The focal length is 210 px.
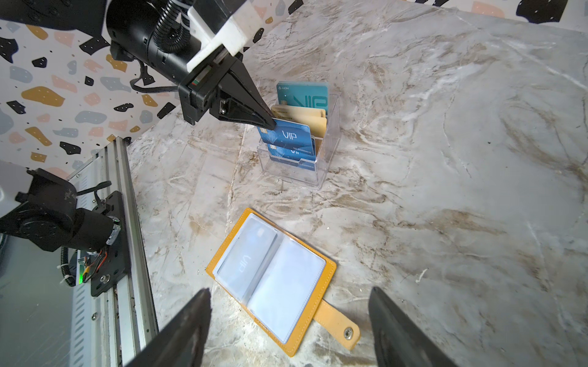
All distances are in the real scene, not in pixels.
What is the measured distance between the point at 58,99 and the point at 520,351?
0.857 m

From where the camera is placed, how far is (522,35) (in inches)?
12.29

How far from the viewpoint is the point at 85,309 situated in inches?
13.28

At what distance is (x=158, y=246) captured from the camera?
0.353 metres

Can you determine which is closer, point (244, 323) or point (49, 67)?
point (244, 323)

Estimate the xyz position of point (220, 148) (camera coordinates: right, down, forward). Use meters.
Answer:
(-0.141, -0.063, 0.420)

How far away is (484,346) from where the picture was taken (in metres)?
0.182

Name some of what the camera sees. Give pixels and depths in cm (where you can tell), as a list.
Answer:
- dark blue card (289, 135): 28.9 cm
- marble table (445, 158): 26.6 cm
- yellow card holder (286, 286): 25.0 cm
- clear plastic stand (327, 152)

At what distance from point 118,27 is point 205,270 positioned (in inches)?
11.62

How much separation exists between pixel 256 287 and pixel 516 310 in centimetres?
25.8

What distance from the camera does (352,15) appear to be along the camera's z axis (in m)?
0.481

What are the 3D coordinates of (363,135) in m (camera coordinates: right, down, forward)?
(0.116, -0.068, 0.322)

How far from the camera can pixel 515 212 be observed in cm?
21.8

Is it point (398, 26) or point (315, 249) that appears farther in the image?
point (398, 26)

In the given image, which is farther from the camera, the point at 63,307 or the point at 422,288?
the point at 63,307

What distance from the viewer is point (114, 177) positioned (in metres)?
0.496

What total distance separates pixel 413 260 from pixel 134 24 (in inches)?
15.08

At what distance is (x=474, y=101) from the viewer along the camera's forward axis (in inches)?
11.38
